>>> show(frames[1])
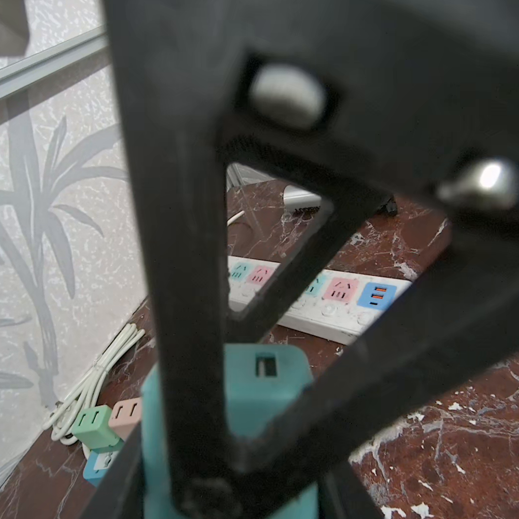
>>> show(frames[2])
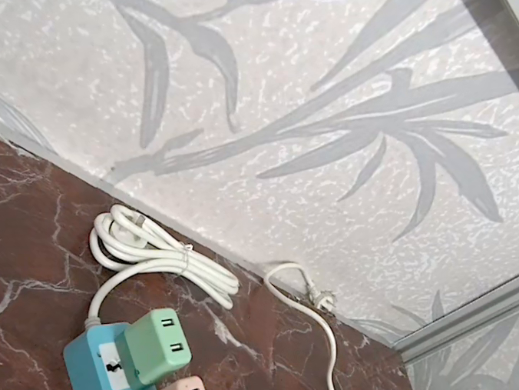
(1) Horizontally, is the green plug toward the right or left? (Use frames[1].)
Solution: left
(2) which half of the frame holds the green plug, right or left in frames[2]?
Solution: left
